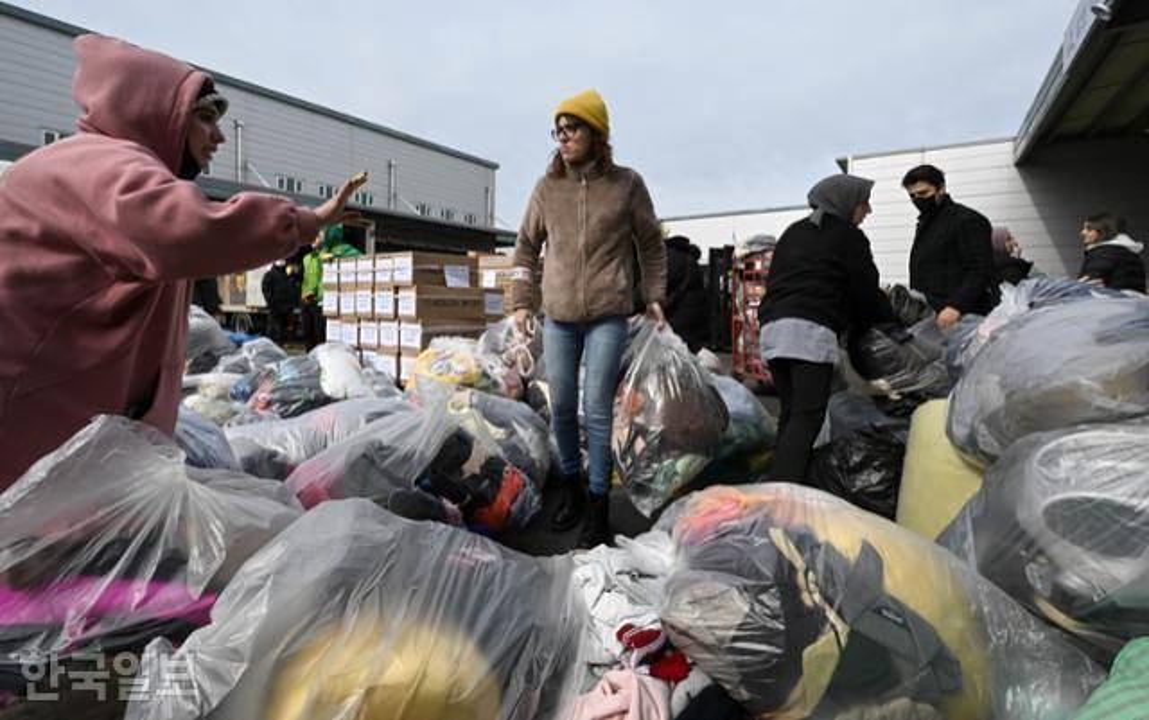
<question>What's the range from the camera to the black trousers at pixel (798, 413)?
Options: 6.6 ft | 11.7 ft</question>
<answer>11.7 ft</answer>
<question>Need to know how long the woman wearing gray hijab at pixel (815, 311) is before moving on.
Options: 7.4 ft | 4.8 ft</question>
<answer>4.8 ft</answer>
